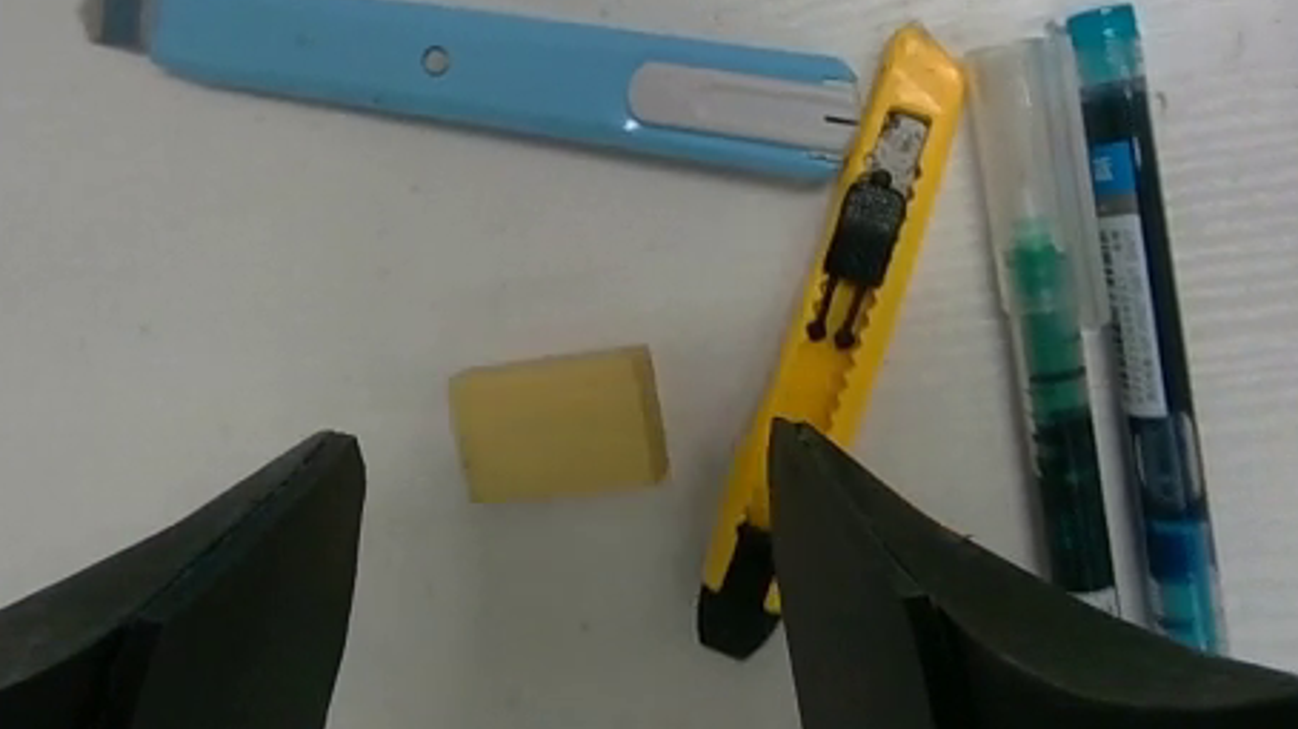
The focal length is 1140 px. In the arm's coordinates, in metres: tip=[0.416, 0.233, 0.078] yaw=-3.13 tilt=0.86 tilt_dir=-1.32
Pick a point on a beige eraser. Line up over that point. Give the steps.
Beige eraser: at (550, 427)
Where the gripper would land: (625, 418)
Error right in the picture: about -0.012 m
Error up in the picture: about -0.002 m
Picture right, in the arm's axes = (cos(yaw), sin(yaw)) = (cos(-3.13), sin(-3.13)) = (-1.000, -0.012)
Picture up, in the arm's axes = (-sin(yaw), cos(yaw)) = (0.012, -1.000)
Move = error right * picture right + error up * picture up = -0.012 * (-1.000, -0.012) + (-0.002) * (0.012, -1.000) = (0.012, 0.002) m
New position = tip + move = (0.416, 0.233) + (0.012, 0.002) = (0.428, 0.235) m
Distance to move = sqrt(0.012^2 + 0.002^2) = 0.012 m
Lined up already (within 0.02 m)? 0.012 < 0.02, so yes
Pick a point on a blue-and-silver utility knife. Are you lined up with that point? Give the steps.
Blue-and-silver utility knife: at (716, 104)
Where the gripper would land: (625, 418)
Error right in the picture: about 0.016 m
Error up in the picture: about 0.048 m
Picture right, in the arm's axes = (cos(yaw), sin(yaw)) = (cos(-3.13), sin(-3.13)) = (-1.000, -0.012)
Picture up, in the arm's axes = (-sin(yaw), cos(yaw)) = (0.012, -1.000)
Move = error right * picture right + error up * picture up = 0.016 * (-1.000, -0.012) + 0.048 * (0.012, -1.000) = (-0.015, -0.048) m
New position = tip + move = (0.416, 0.233) + (-0.015, -0.048) = (0.401, 0.185) m
Distance to move = sqrt((-0.015)^2 + (-0.048)^2) = 0.050 m
Lined up (within 0.02 m)? 0.050 >= 0.02, so no
